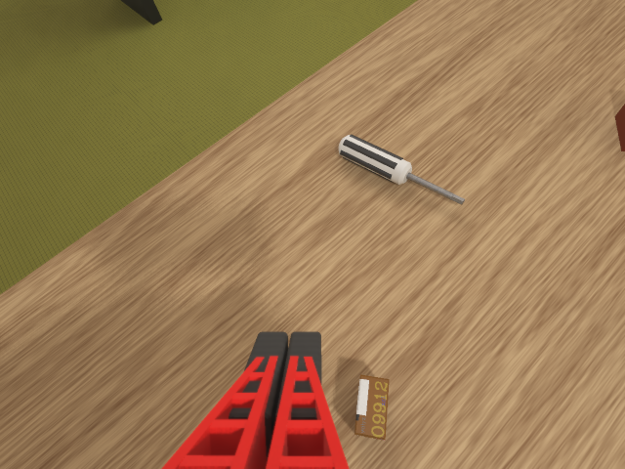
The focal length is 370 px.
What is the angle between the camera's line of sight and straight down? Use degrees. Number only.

30

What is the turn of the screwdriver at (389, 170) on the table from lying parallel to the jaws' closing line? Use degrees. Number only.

37

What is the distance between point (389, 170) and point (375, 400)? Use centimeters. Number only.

18.6

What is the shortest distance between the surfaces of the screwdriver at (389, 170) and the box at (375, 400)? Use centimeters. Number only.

15.4

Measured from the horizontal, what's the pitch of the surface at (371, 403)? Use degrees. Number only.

0

